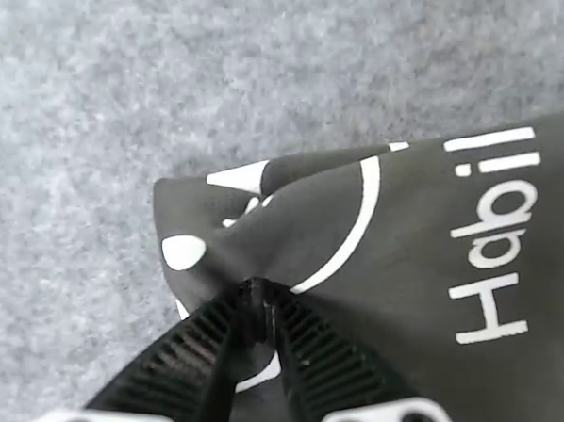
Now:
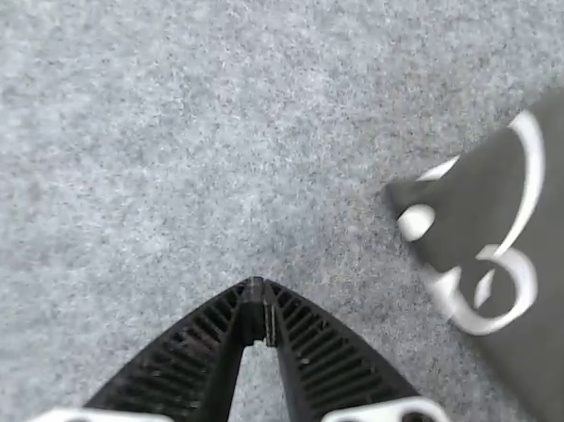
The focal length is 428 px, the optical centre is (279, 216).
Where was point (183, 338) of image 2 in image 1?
on the gripper
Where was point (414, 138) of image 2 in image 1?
[284, 54]
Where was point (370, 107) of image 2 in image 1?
[211, 12]
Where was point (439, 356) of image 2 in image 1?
hidden
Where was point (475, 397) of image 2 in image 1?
hidden
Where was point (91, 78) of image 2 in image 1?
out of view
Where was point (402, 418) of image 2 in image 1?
on the gripper
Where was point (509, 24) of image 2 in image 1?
out of view
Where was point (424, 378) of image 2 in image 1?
hidden
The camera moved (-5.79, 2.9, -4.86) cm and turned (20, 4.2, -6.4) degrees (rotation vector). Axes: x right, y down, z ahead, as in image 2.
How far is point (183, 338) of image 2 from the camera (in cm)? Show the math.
Same point in image 1: it moves with the camera, so can't triangulate
Depth by eye ≈ 10.0 cm
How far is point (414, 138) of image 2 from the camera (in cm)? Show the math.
Same point in image 1: (284, 54)
Lens distortion: small
Corrected for the turn = (284, 54) rotated by (-20, -4.2, 6.4) degrees = (262, 210)
Disparity in x = 262 − 414 = -152 px
Pixels from centre = 262 − 279 = -17 px
Depth = (focal length × move right − pixels from centre × move ahead) / disparity = (428 × (-5.79) − (-17) × (-4.86)) / (-152) = (-2478.12 − 82.62) / (-152) = -2560.74 / (-152) = 16.8 cm
